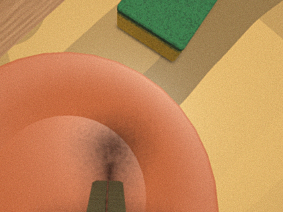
Q1. From where the camera stands, is the spot at (275, 163) or the plate near (40, 170) closer? Reply in plain English.
A1. The plate near (40, 170) is nearer the lens.

Q2. Range to the spot at (59, 125), in cm? A rough figure will do. Reply in plain English.
A2. Around 16 cm.

Q3. Estimate the true distance between the plate near (40, 170) and the spot at (244, 90). Give it in cm. A rough figure will do. Reply in plain English.
A3. My estimate is 18 cm.

